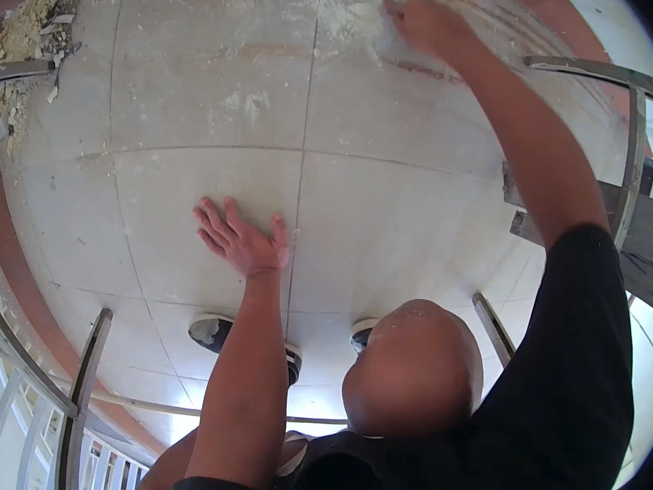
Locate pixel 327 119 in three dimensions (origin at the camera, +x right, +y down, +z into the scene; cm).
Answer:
(0.4, -17.0, 32.7)

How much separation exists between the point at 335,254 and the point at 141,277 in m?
0.368

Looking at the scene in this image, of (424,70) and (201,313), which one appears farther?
(201,313)

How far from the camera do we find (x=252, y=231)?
14.05 inches

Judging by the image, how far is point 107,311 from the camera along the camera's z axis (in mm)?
418

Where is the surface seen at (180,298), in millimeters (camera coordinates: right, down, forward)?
(-280, 105, 442)

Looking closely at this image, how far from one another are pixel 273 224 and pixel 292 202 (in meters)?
0.044

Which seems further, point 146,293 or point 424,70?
point 146,293

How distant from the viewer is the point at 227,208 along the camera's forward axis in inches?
13.82

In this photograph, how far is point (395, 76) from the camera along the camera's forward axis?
0.305 metres

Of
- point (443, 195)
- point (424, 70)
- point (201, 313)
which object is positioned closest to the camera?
point (424, 70)

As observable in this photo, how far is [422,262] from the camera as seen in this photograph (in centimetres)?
48.1

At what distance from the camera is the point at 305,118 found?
320 mm

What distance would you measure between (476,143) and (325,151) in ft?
0.861

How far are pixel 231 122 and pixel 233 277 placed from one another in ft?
0.825

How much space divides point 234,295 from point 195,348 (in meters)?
0.205

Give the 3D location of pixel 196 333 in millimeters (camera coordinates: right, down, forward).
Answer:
(-243, 169, 433)

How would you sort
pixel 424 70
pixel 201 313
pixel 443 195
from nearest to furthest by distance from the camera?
pixel 424 70, pixel 443 195, pixel 201 313

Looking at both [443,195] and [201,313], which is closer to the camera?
[443,195]

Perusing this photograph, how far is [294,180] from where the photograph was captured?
363mm

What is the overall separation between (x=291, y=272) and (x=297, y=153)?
7.95 inches

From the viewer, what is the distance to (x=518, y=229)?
36.9 centimetres

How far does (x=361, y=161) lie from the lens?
0.366 m
